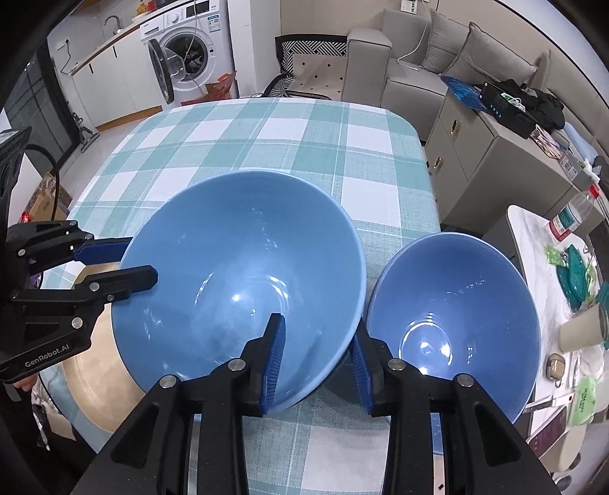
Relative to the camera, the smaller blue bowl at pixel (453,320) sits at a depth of 19 cm.
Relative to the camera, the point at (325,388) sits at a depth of 19 cm.
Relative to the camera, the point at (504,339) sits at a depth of 15 cm.
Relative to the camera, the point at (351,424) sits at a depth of 17 cm.
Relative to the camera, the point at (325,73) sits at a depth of 133 cm.
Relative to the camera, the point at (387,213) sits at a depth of 28 cm.
